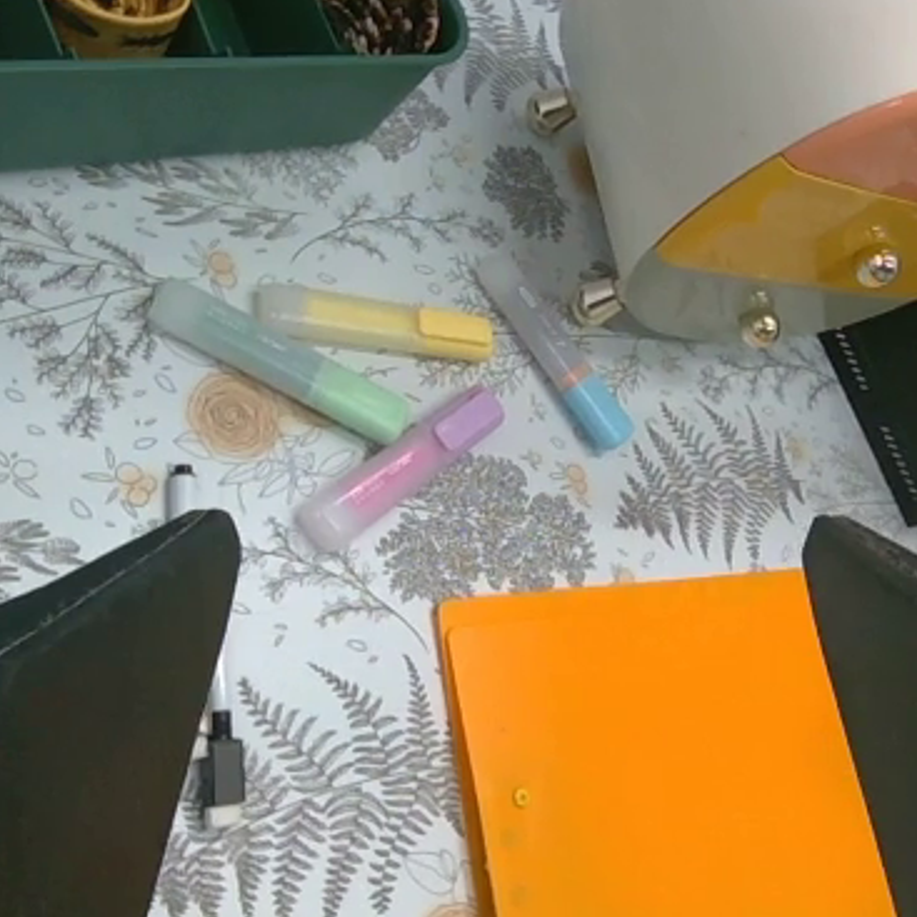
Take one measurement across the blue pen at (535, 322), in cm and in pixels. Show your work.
Actual size: about 11.7 cm
Edge pixels: (490, 257), (618, 442)
Size in pixels = sqrt((618 - 490)^2 + (442 - 257)^2) = 225 px
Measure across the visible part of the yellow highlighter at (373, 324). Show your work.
Actual size: about 11.5 cm
Edge pixels: (258, 306), (492, 344)
Size in pixels = sqrt((492 - 258)^2 + (344 - 306)^2) = 237 px
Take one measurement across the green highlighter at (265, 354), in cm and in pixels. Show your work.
Actual size: about 11.8 cm
Edge pixels: (155, 297), (406, 427)
Size in pixels = sqrt((406 - 155)^2 + (427 - 297)^2) = 283 px
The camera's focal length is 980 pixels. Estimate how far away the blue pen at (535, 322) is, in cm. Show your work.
Depth = focal length * actual size / size in pixels = 980 * 11.7 / 225 = 51.0 cm
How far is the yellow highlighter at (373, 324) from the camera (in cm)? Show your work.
Depth = focal length * actual size / size in pixels = 980 * 11.5 / 237 = 47.6 cm
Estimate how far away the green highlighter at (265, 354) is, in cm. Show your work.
Depth = focal length * actual size / size in pixels = 980 * 11.8 / 283 = 40.9 cm
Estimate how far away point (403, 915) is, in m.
0.382
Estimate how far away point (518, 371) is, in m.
0.512
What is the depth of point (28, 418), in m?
0.367
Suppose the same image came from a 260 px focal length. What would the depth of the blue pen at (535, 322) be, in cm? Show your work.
Depth = focal length * actual size / size in pixels = 260 * 11.7 / 225 = 13.5 cm
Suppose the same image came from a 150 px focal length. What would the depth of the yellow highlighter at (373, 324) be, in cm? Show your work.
Depth = focal length * actual size / size in pixels = 150 * 11.5 / 237 = 7.3 cm
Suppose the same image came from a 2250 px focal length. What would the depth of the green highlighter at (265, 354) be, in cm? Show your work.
Depth = focal length * actual size / size in pixels = 2250 * 11.8 / 283 = 93.8 cm
